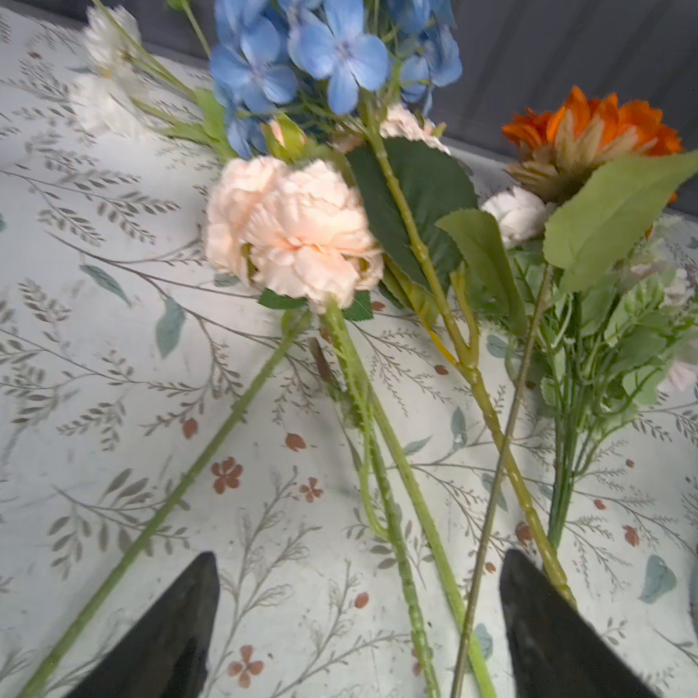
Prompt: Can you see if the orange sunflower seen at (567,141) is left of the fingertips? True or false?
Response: False

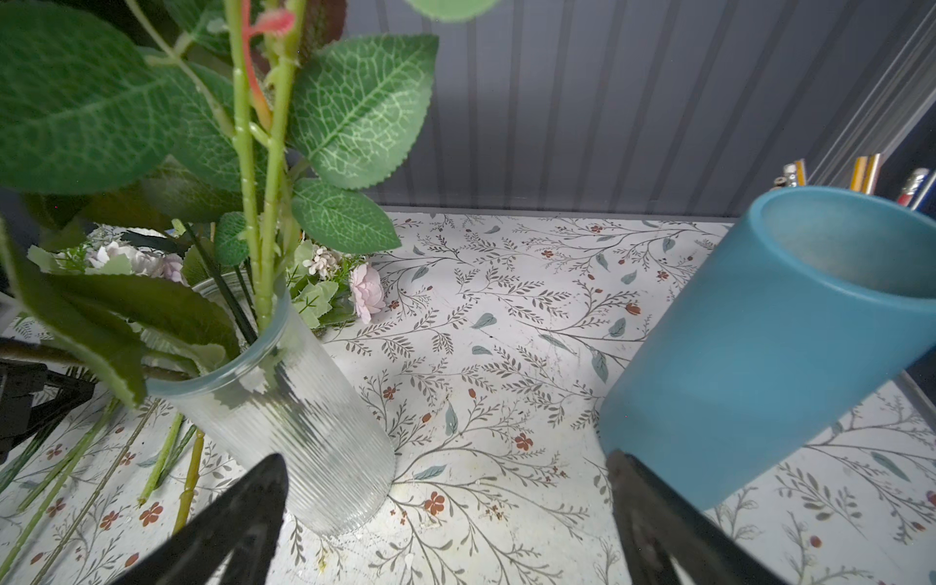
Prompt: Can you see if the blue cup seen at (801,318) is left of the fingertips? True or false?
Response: False

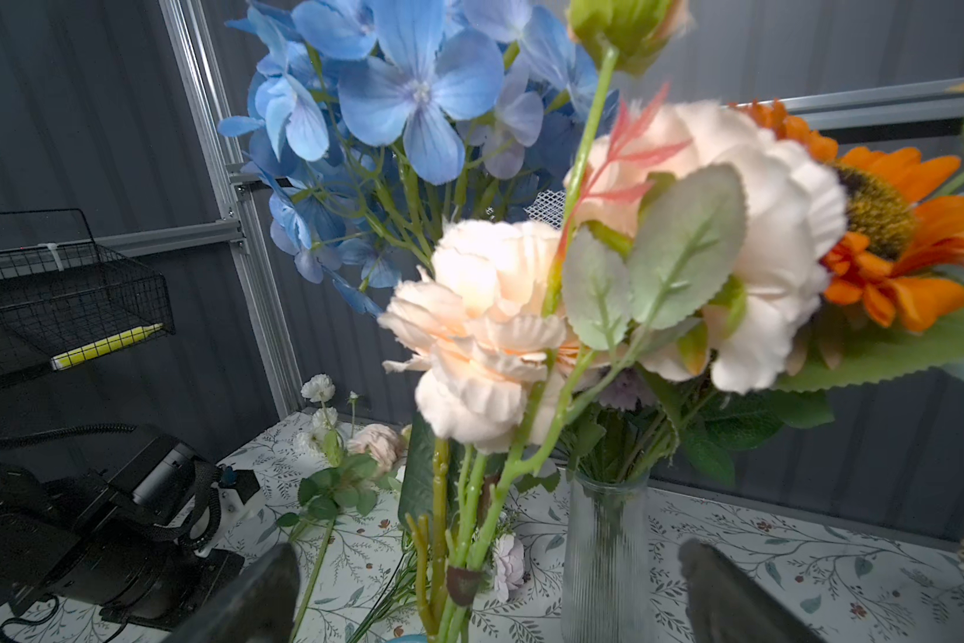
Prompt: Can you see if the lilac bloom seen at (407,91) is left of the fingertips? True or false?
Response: True

